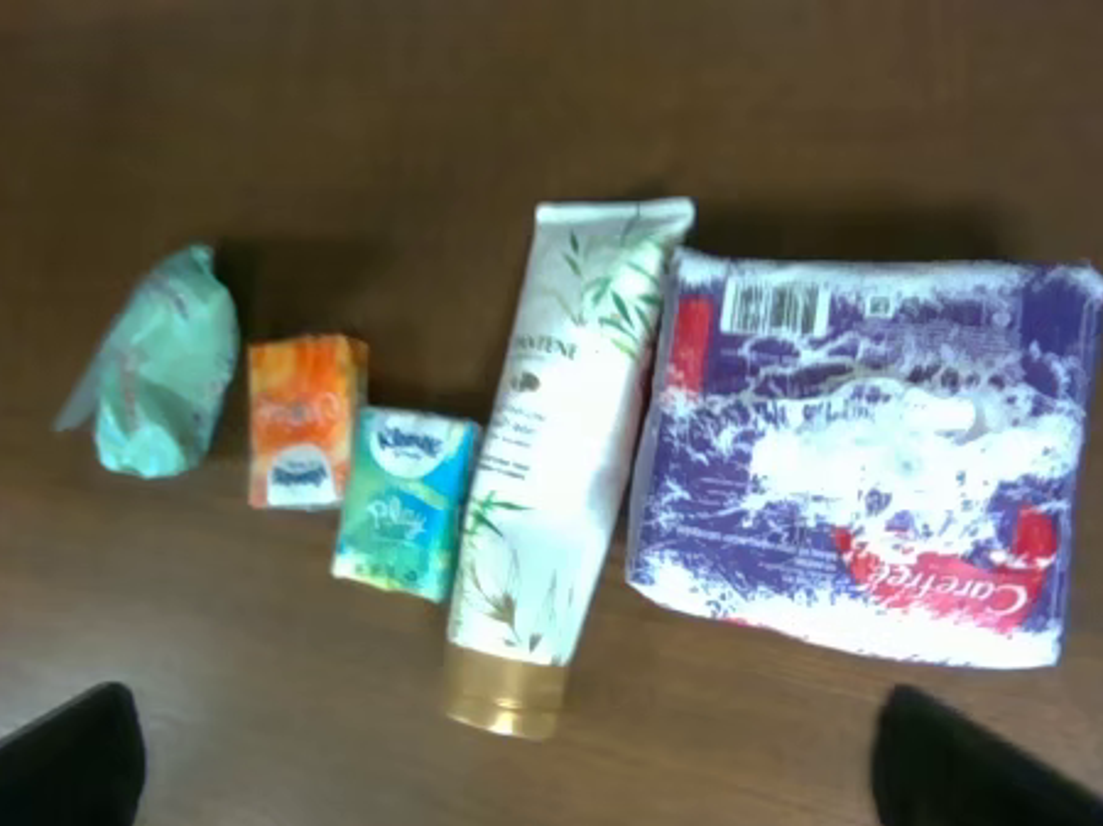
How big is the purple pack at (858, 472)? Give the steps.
Physical size ≈ 12.0 cm
Edges: (835, 645), (887, 266)
Apparent size = √((887 − 835)² + (645 − 266)²) = 383 px
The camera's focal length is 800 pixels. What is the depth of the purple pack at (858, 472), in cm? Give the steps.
Distance from the camera = focal length × physical size ÷ apparent size = 800 × 12.0 ÷ 383 = 25.1 cm
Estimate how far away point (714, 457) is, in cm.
25.8
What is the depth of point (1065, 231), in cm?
28.5
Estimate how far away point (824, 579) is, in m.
0.245
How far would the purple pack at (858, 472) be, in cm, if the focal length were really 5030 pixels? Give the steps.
Distance from the camera = focal length × physical size ÷ apparent size = 5030 × 12.0 ÷ 383 = 157.6 cm
